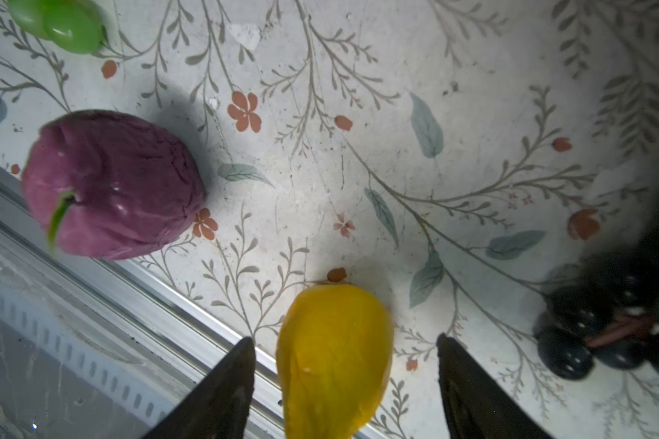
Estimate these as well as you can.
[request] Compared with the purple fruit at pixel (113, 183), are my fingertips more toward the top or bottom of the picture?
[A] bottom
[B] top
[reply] [A] bottom
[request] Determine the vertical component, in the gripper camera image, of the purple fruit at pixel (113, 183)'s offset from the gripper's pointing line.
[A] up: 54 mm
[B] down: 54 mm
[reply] [A] up: 54 mm
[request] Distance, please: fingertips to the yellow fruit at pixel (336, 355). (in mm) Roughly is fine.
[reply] 7 mm
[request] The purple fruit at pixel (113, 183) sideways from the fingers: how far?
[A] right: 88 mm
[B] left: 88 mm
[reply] [B] left: 88 mm
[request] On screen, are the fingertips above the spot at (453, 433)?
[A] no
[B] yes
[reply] [B] yes
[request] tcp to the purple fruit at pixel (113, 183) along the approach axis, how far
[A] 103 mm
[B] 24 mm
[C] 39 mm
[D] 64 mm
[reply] [B] 24 mm
